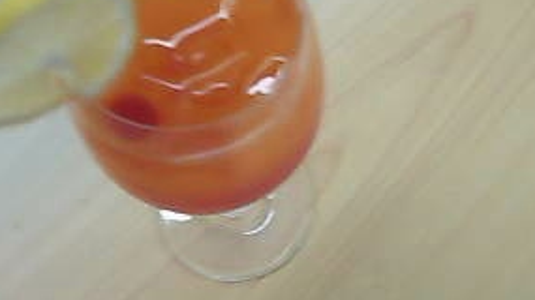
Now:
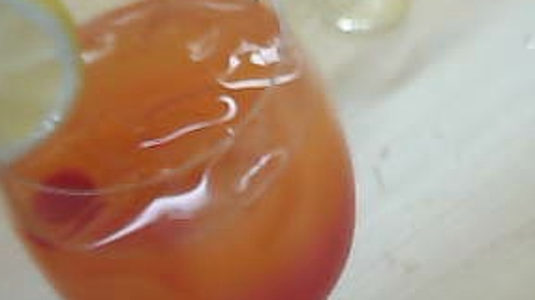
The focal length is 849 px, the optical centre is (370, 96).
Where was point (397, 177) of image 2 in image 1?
hidden
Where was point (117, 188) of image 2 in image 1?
[189, 114]
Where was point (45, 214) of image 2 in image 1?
[128, 133]
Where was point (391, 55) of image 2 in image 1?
out of view
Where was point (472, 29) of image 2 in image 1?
out of view
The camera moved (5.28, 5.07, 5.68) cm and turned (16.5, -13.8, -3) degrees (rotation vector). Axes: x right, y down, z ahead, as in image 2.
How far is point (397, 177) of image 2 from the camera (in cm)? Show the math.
Same point in image 1: hidden, so can't triangulate
Depth by eye ≈ 38.0 cm
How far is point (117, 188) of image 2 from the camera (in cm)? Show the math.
Same point in image 1: (189, 114)
Lens distortion: small
With the camera's turn undone = (189, 114) rotated by (-16.5, 13.8, 3) degrees = (387, 360)
Disparity in x = 387 − 117 = 270 px
Pixels from centre = 387 − 370 = 17 px
Depth = (focal length × move right − pixels from centre × move ahead) ÷ disparity = (849 × 5.28 − 17 × 5.68) ÷ 270 = (4482.72 − 96.56) ÷ 270 = 4386.16 ÷ 270 = 16.2 cm
